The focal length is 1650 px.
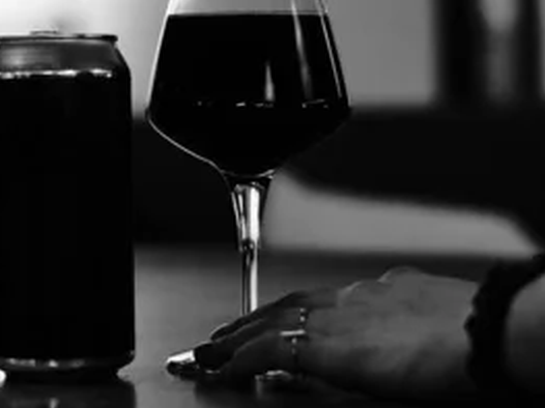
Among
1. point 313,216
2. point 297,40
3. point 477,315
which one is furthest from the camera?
point 313,216

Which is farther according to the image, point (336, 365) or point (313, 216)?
point (313, 216)

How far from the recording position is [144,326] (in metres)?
1.14

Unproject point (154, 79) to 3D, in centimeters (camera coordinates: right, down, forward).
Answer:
(-7, -7, 99)

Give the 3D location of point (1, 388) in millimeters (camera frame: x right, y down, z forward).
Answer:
(-146, 99, 890)

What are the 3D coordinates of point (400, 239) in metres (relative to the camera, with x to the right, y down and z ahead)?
(0.20, 0.05, 2.60)

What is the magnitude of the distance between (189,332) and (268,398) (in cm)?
25

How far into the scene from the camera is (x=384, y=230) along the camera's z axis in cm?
262

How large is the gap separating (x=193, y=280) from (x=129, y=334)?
0.52m

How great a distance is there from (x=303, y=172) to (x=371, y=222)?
15 cm

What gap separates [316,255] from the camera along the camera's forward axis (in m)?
1.66

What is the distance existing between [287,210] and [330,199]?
0.11 meters

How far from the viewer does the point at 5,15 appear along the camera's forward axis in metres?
4.32

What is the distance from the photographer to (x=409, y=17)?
387 cm

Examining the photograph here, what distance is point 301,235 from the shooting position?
8.96ft

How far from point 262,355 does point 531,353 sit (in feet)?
0.53

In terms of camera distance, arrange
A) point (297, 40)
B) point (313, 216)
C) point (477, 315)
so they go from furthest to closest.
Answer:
point (313, 216)
point (297, 40)
point (477, 315)

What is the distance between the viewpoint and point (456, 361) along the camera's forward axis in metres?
0.82

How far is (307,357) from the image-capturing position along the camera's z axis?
87cm

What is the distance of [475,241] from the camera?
2.44 m

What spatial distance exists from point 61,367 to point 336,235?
179cm
